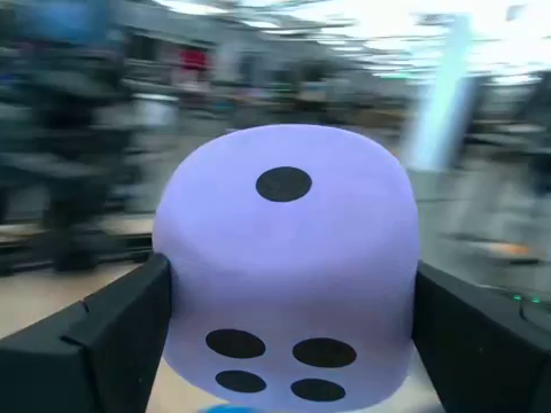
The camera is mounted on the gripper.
Input: camera-to-point at (359, 57) minus camera-to-point at (512, 179) (metres)? Reply in plain English.
Output: The front-to-back separation from the point at (512, 179) back to the point at (359, 57) is 1.59 metres.
Input: camera-to-point at (418, 36) minus camera-to-point at (66, 158) (metres)? Reply in plain English.
Output: The front-to-back separation from the point at (66, 158) back to the point at (418, 36) is 4.33 metres.
Input: camera-to-point at (155, 33) minus camera-to-point at (481, 318) (metres)? Reply in plain English.
Output: The front-to-back separation from the point at (481, 318) back to the point at (155, 33) is 4.78 metres.
Input: Tell me the distance from the viewpoint to the point at (266, 381). (in metres) Reply in plain English.
Output: Looking through the camera, the point at (266, 381) is about 0.11 metres away.
Input: distance the point at (481, 318) and the point at (266, 381)
(in metres) Reply in plain English.
Output: The vector from the point at (481, 318) to the point at (266, 381) has a length of 0.06 metres.
